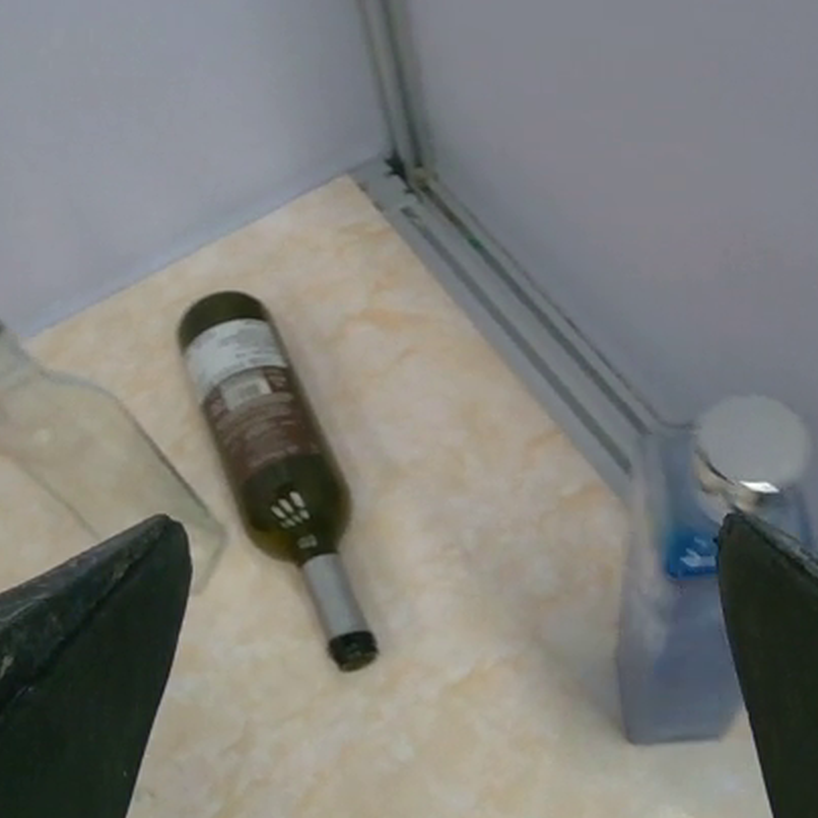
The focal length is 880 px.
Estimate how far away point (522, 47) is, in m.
0.55
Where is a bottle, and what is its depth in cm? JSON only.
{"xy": [281, 467], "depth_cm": 56.3}
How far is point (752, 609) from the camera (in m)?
0.13
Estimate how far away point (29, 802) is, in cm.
9.4
